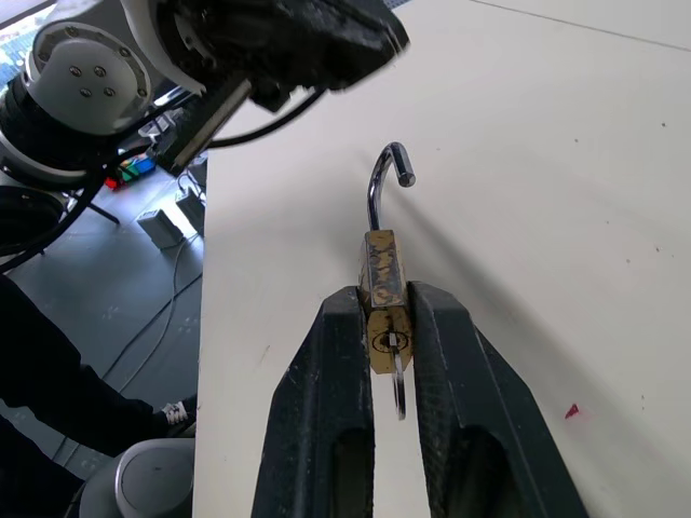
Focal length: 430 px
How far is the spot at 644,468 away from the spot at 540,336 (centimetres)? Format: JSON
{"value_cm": 6.0}
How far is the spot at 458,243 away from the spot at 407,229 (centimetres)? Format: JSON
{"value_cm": 3.7}
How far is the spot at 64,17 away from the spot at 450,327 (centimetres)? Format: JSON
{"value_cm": 21.6}
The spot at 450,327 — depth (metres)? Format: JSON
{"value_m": 0.075}
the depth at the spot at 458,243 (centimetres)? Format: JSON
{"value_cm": 24.5}
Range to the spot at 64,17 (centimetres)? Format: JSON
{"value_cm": 18.6}
